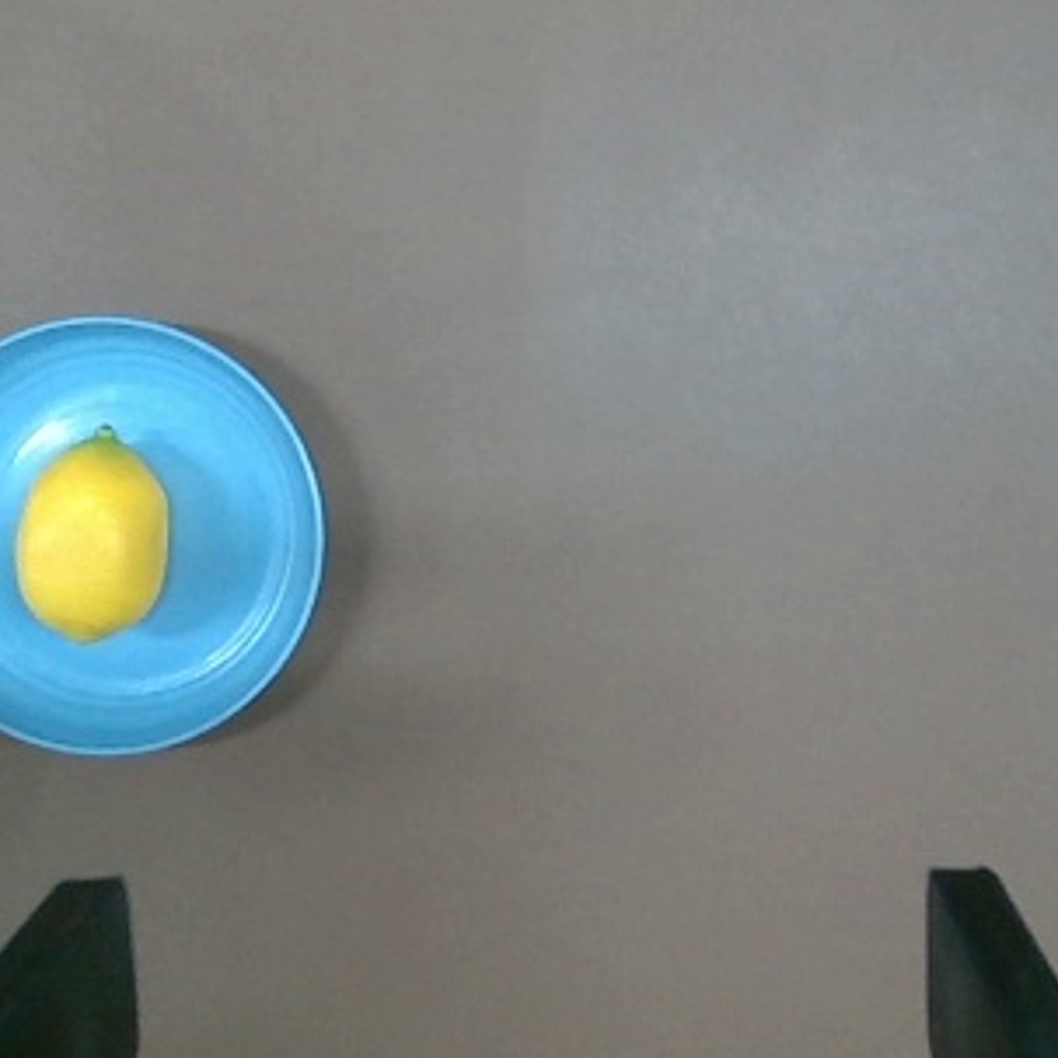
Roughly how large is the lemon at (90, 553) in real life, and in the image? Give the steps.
Real span ≈ 8.6 cm
Opposite edges: (90, 438), (90, 640)
Span in pixels = 640 − 438 = 202 px
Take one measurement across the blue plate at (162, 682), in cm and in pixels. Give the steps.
Real span ≈ 19.5 cm
Opposite edges: (103, 319), (103, 752)
Span in pixels = 752 − 319 = 433 px
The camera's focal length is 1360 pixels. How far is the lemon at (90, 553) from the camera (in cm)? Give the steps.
Depth = focal length × real span / span in pixels = 1360 × 8.6 / 202 = 57.9 cm
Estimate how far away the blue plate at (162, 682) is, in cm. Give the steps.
Depth = focal length × real span / span in pixels = 1360 × 19.5 / 433 = 61.2 cm
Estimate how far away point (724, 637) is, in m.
0.63
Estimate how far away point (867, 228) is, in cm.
63.2
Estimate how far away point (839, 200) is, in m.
0.63
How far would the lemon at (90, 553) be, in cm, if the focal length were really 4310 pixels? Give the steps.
Depth = focal length × real span / span in pixels = 4310 × 8.6 / 202 = 183.5 cm
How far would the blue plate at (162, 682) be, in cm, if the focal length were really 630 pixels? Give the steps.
Depth = focal length × real span / span in pixels = 630 × 19.5 / 433 = 28.4 cm
